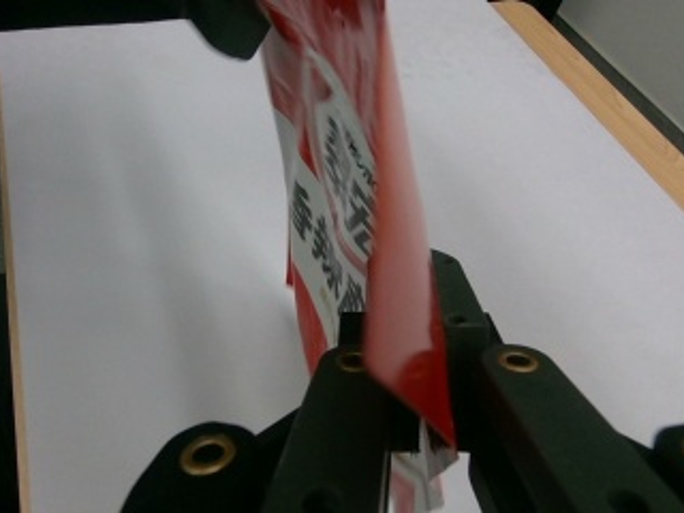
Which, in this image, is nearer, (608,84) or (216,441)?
(216,441)

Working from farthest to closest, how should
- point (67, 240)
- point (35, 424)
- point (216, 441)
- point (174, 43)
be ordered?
point (174, 43) > point (67, 240) > point (35, 424) > point (216, 441)

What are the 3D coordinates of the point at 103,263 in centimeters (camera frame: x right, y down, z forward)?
(-15.3, 0.5, 30.6)

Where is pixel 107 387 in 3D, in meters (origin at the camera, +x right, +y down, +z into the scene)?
(-0.130, 0.073, 0.265)

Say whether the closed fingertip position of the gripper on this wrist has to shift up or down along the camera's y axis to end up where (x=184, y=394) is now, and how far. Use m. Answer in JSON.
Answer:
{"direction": "down", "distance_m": 0.069}

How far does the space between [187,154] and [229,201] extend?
0.058 m

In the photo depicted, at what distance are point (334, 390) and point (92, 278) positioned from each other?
0.280 metres

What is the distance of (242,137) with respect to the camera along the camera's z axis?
0.380m

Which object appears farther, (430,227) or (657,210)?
(657,210)

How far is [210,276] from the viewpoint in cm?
30.9

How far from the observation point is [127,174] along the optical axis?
1.144 ft

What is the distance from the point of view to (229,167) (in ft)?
1.186

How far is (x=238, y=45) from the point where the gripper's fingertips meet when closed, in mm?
90

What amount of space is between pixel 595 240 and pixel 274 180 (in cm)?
25.5

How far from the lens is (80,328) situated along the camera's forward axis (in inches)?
11.11

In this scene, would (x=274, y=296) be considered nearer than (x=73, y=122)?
Yes

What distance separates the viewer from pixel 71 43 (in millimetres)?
422

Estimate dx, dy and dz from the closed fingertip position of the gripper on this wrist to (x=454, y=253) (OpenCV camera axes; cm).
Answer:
(6.7, -1.1, 22.4)

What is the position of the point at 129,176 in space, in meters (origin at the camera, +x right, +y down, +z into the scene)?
(-0.155, -0.059, 0.347)

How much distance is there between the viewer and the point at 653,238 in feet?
1.182

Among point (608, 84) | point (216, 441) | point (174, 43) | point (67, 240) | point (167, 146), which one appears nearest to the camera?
point (216, 441)

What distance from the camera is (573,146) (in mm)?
413

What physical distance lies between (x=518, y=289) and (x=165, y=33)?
0.393 metres

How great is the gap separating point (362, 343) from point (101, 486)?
0.219 m

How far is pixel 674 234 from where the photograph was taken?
36.5 centimetres

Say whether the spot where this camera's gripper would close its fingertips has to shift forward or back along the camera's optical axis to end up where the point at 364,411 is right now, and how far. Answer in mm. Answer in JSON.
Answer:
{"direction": "back", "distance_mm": 48}
